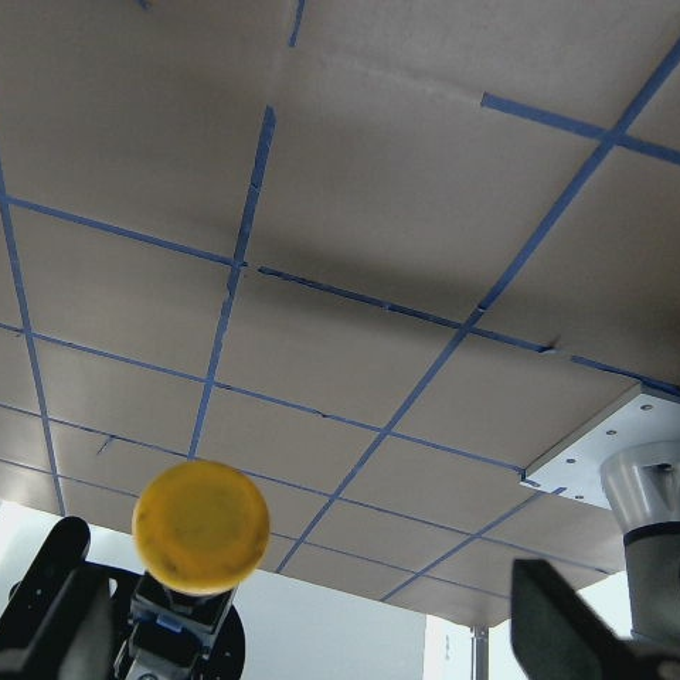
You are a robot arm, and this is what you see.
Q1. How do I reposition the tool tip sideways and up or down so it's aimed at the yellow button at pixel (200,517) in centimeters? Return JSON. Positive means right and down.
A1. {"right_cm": -2.8, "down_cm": -0.6}

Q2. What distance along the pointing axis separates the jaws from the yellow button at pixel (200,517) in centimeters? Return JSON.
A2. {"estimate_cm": 2.4}

